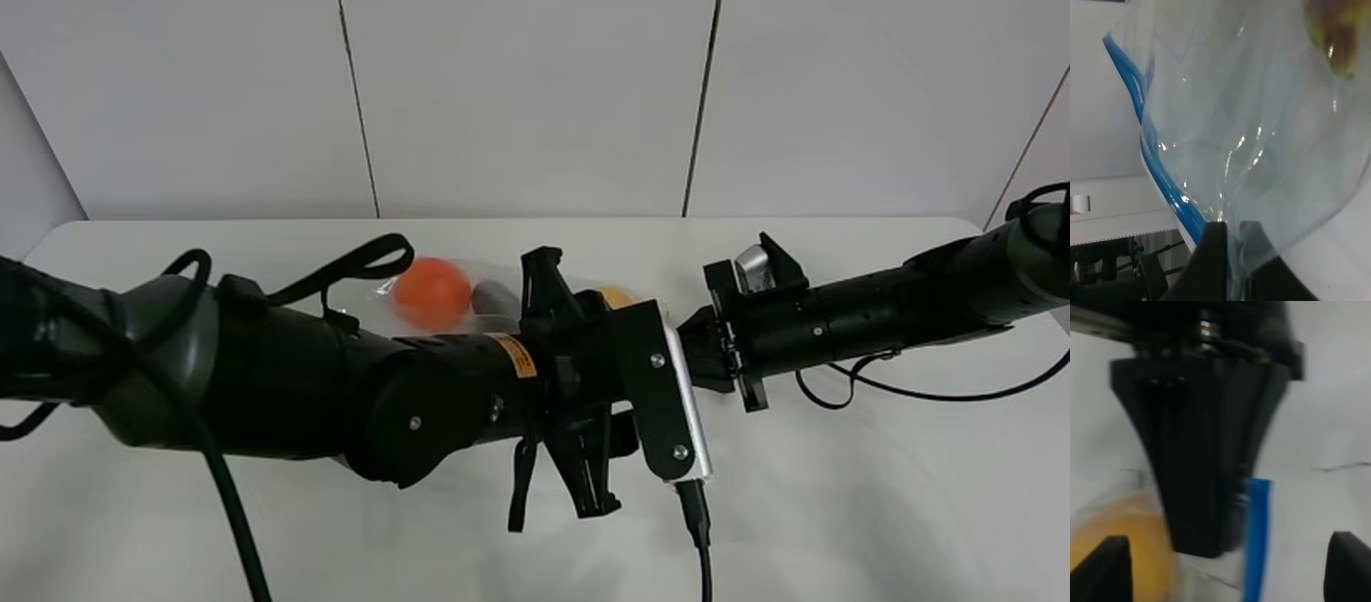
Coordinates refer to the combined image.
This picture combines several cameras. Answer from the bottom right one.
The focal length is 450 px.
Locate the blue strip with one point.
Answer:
(1256, 536)

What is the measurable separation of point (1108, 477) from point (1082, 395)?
0.484ft

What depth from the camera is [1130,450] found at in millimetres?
414

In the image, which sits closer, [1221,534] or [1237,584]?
[1221,534]

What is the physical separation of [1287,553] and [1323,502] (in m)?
0.04

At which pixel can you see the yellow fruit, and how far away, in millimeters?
(1148, 557), 262 millimeters

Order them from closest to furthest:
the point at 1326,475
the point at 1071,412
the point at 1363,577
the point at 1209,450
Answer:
1. the point at 1363,577
2. the point at 1209,450
3. the point at 1326,475
4. the point at 1071,412

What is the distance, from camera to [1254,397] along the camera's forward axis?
17.7 centimetres

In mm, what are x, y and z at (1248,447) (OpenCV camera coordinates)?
(11, -1, 178)

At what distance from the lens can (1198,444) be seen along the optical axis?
6.73 inches

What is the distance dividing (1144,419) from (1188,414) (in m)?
0.02

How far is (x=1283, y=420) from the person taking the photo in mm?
303

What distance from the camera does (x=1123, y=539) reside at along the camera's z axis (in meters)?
0.12

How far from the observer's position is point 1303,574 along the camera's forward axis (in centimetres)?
24.6

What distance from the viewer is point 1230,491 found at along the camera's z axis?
0.17m

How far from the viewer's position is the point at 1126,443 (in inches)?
16.71

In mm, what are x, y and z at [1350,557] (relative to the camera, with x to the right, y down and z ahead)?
(30, 24, 104)

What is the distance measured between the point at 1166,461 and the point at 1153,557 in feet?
0.33

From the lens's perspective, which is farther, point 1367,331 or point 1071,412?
point 1071,412
